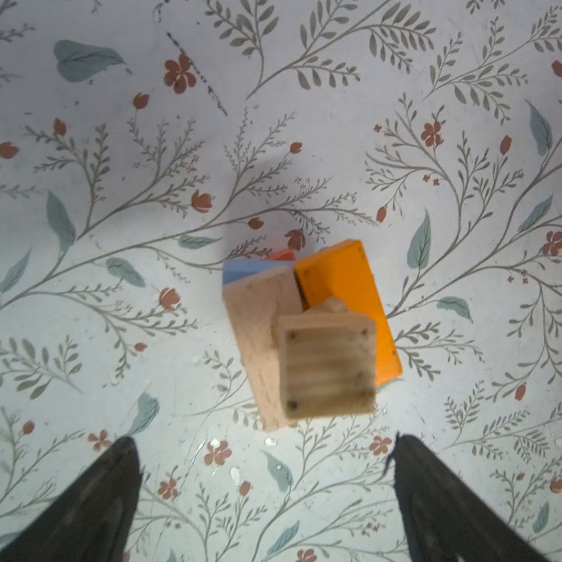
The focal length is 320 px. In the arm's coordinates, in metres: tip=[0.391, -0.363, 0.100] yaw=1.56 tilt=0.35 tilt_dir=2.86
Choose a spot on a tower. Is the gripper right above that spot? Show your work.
Tower: at (341, 305)
Where the gripper would land: (259, 393)
Offset right in the picture ≈ 0.028 m
Offset up in the picture ≈ 0.036 m
Picture right, in the arm's axes = (cos(yaw), sin(yaw)) = (cos(1.56), sin(1.56)) = (0.011, 1.000)
Picture up, in the arm's axes = (-sin(yaw), cos(yaw)) = (-1.000, 0.011)
Move = offset right * picture right + offset up * picture up = 0.028 * (0.011, 1.000) + 0.036 * (-1.000, 0.011) = (-0.036, 0.028) m
New position = tip + move = (0.391, -0.363) + (-0.036, 0.028) = (0.355, -0.335) m
Distance to move = sqrt((-0.036)^2 + 0.028^2) = 0.046 m
Lined up (within 0.02 m)? 0.046 >= 0.02, so no
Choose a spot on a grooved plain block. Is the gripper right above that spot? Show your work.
Grooved plain block: at (328, 370)
Where the gripper would land: (259, 393)
Offset right in the picture ≈ 0.019 m
Offset up in the picture ≈ 0.021 m
Picture right, in the arm's axes = (cos(yaw), sin(yaw)) = (cos(1.56), sin(1.56)) = (0.011, 1.000)
Picture up, in the arm's axes = (-sin(yaw), cos(yaw)) = (-1.000, 0.011)
Move = offset right * picture right + offset up * picture up = 0.019 * (0.011, 1.000) + 0.021 * (-1.000, 0.011) = (-0.021, 0.019) m
New position = tip + move = (0.391, -0.363) + (-0.021, 0.019) = (0.370, -0.344) m
Distance to move = sqrt((-0.021)^2 + 0.019^2) = 0.028 m
Lined up (within 0.02 m)? 0.028 >= 0.02, so no
